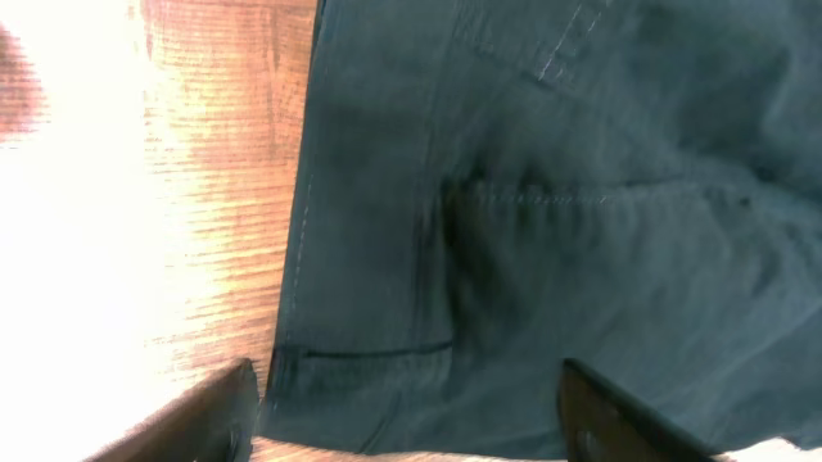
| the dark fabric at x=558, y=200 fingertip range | 129 mm |
